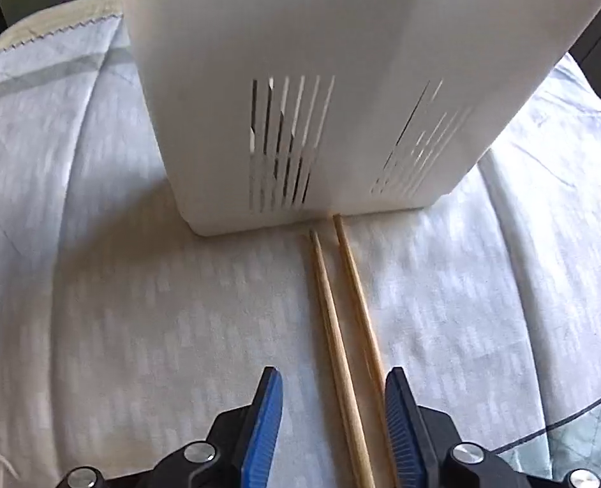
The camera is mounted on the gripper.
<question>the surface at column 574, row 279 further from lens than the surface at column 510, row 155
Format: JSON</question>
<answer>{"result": false}</answer>
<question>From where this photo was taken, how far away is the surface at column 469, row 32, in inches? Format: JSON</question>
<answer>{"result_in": 3.6}</answer>
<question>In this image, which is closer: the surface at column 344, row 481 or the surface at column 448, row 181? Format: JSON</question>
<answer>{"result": "surface at column 344, row 481"}</answer>
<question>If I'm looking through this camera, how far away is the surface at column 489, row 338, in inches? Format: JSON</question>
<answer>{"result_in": 6.9}</answer>
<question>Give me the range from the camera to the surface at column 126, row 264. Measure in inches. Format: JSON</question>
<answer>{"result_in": 6.8}</answer>
